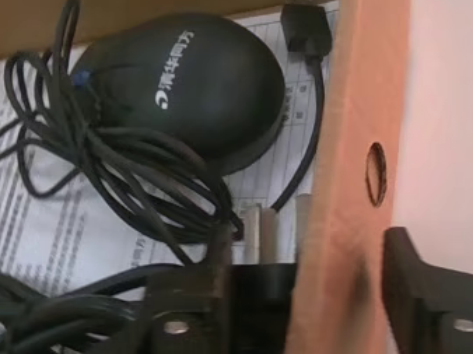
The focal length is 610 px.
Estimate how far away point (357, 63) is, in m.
0.148
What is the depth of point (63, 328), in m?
0.198
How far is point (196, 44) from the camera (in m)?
0.193
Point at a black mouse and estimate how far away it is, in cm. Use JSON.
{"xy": [181, 76], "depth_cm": 19.2}
